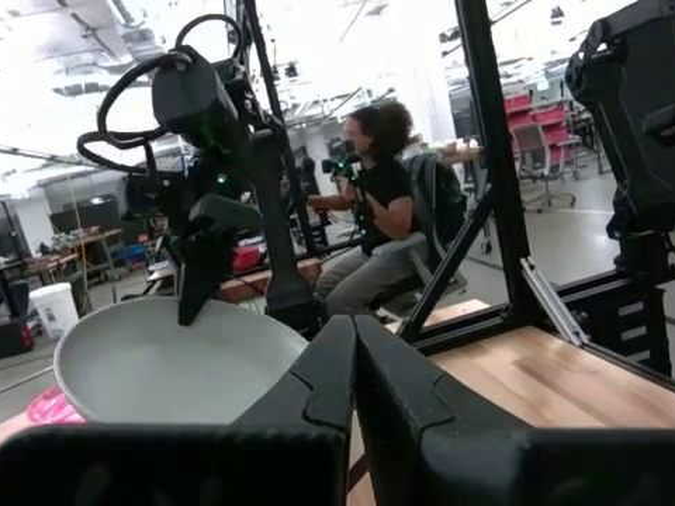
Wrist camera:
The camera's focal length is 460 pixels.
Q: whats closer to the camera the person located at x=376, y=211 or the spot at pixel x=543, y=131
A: the person located at x=376, y=211
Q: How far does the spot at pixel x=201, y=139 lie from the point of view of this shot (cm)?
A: about 40.1 centimetres
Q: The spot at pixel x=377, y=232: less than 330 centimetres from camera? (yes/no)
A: yes
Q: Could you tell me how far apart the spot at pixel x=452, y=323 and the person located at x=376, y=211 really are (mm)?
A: about 1294 millimetres
